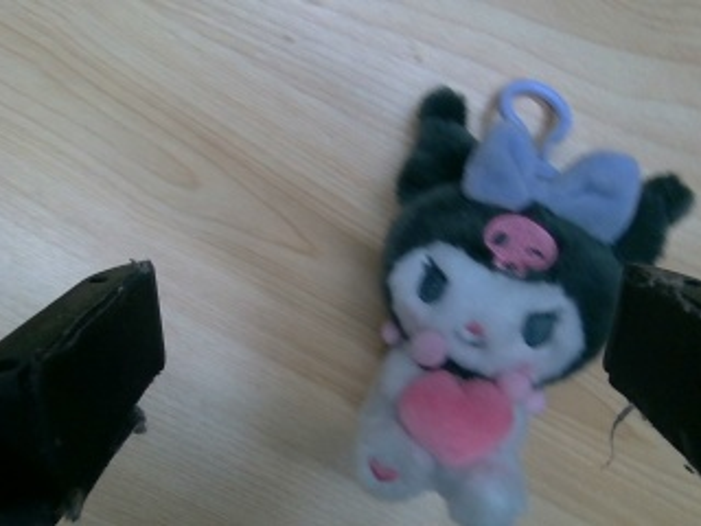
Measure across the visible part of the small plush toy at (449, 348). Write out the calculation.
Actual span ≈ 10.9 cm
Edges: (370, 492), (550, 166)
Span in pixels = √((550 - 370)² + (492 - 166)²) = 372 px
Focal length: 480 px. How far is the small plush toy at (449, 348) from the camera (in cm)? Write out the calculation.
Depth = focal length × actual span / span in pixels = 480 × 10.9 / 372 = 14.1 cm
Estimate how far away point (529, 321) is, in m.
0.13
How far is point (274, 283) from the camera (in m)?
0.17
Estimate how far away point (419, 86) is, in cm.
17.3
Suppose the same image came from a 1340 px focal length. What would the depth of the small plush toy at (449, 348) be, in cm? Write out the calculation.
Depth = focal length × actual span / span in pixels = 1340 × 10.9 / 372 = 39.3 cm
